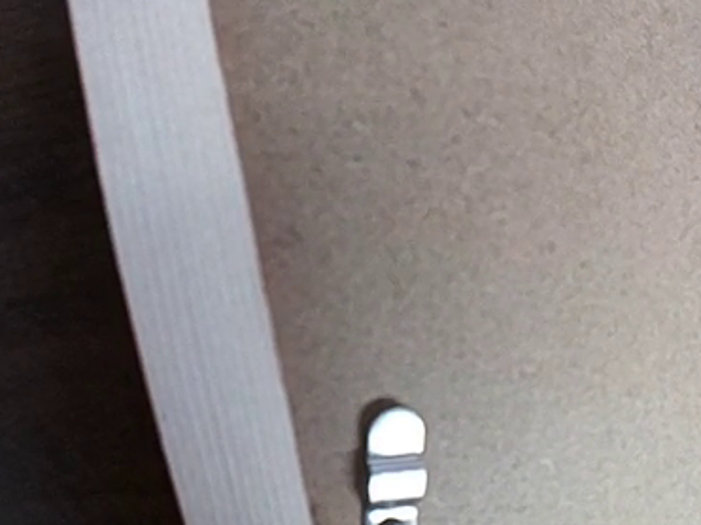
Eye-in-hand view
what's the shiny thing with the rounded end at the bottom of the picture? it looks like a small silver metal clip or tab with ridges across it, partly cut off by the edge of the photo.
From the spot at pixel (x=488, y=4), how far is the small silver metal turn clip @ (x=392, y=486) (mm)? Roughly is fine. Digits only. 73
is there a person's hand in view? no, there's no hand in view.
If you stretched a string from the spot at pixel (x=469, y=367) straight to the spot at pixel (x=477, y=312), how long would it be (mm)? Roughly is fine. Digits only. 8
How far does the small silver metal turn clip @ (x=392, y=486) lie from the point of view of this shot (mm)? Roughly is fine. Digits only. 88
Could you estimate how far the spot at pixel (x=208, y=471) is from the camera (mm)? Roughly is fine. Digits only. 77
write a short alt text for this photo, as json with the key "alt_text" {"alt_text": "close-up of a flat brown surface with a pale strip along one side and a dark area beyond it"}
